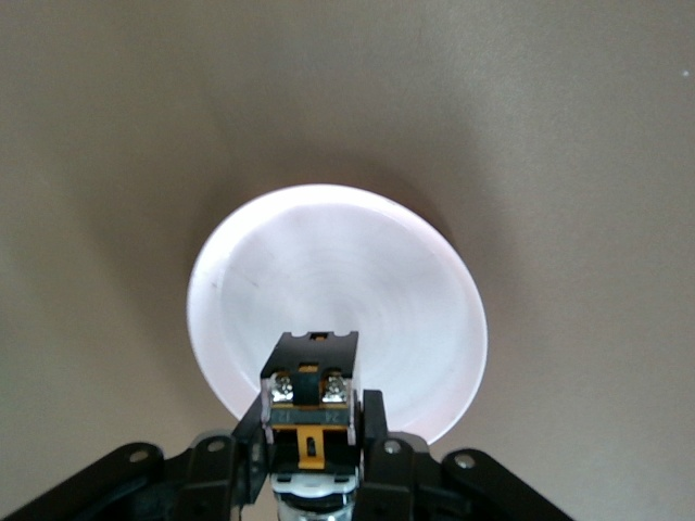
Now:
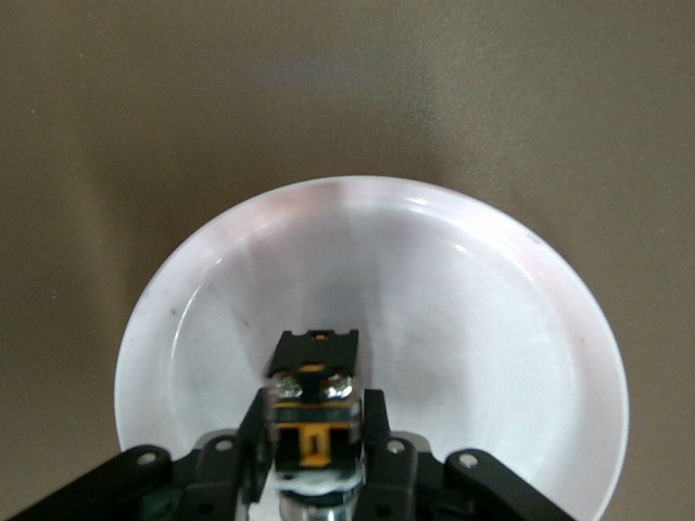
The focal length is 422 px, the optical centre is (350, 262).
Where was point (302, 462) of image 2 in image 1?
moved
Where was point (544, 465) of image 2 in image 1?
[453, 345]
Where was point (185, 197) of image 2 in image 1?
[205, 216]
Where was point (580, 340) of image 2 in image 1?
[447, 258]
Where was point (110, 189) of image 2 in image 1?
[165, 220]
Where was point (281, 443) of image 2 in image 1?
moved
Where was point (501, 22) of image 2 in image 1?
[353, 75]
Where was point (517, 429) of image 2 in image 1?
[431, 324]
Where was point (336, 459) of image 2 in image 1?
moved
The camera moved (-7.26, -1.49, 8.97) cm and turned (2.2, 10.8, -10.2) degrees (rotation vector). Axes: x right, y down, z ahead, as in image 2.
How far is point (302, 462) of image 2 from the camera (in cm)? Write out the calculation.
In image 1: it moved, so can't triangulate
Depth by eye ~ 13.2 cm
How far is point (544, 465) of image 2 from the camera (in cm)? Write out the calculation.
In image 1: (453, 345)
Lens distortion: small
Corrected for the turn = (453, 345) rotated by (-2.2, -10.8, 10.2) degrees = (355, 369)
Parallax in x = 355 - 544 = -189 px
Pixels from centre = 355 - 350 = 5 px
Depth = (focal length * move right - pixels from centre * move ahead) / parallax = (422 * (-7.26) - 5 * 8.97) / (-189) = (-3063.72 - 44.85) / (-189) = -3108.57 / (-189) = 16.4 cm
